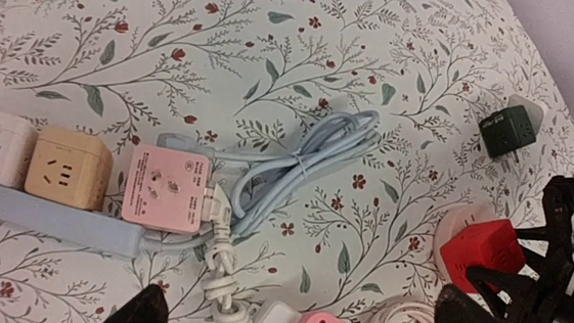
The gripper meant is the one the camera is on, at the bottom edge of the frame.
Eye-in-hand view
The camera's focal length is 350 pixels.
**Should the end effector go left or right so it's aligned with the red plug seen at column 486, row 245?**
right

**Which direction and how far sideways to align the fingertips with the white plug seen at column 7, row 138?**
left by 23.4 cm

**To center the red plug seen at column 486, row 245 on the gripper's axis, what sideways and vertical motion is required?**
right by 17.6 cm; down by 13.6 cm

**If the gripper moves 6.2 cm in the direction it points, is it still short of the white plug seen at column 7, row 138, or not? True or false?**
true

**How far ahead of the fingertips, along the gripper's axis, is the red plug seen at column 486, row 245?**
roughly 15.4 cm

